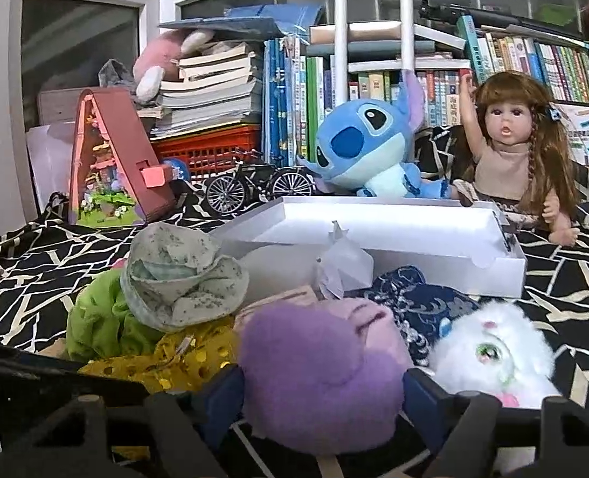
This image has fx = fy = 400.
Seen from the camera, the spot at pixel 274,216 lies at a depth of 0.553 m.
Seen from the camera, the spot at pixel 88,204 lies at a depth of 0.660 m.
Seen from the camera, the spot at pixel 508,289 lies at a depth of 0.294 m.
Seen from the camera, the spot at pixel 406,229 lies at a depth of 0.475 m.
Seen from the camera, the spot at pixel 14,172 lies at a depth of 0.602 m.
Seen from the camera, the spot at pixel 125,129 lies at a depth of 0.640 m.
Looking through the camera, the spot at pixel 424,318 is about 0.221 m away.
